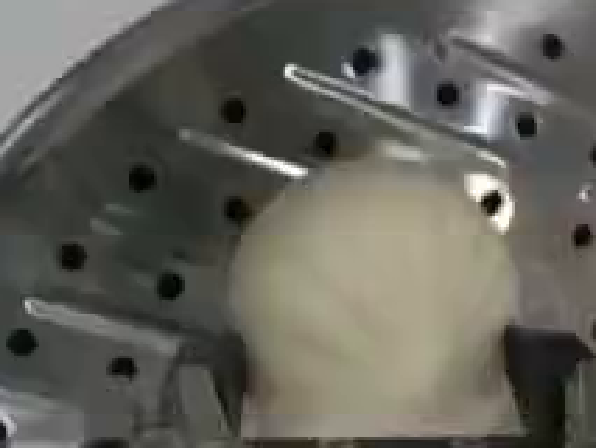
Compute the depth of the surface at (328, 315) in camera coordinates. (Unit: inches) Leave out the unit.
7.3

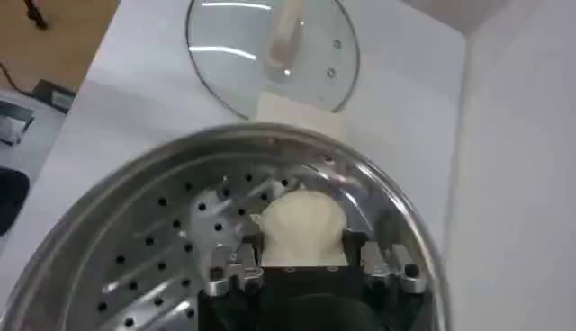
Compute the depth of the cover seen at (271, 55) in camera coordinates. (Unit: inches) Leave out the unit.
17.0

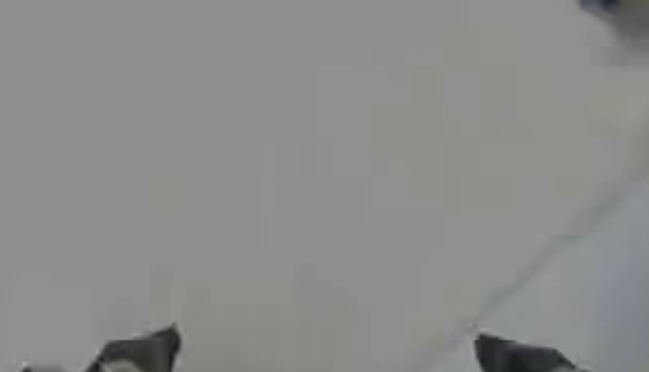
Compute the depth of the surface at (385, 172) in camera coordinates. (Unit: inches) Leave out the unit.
27.4

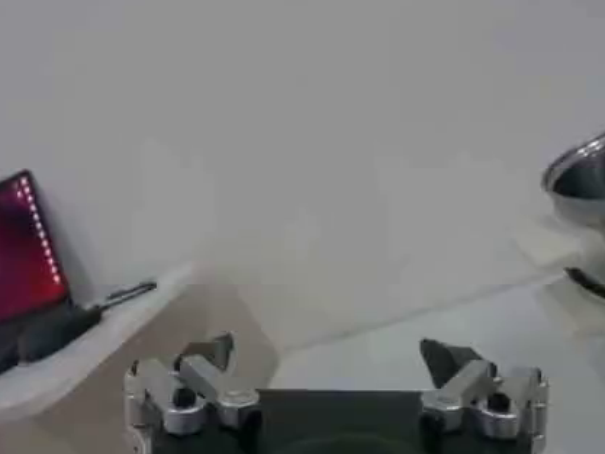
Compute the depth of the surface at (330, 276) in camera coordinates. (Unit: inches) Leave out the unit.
31.1

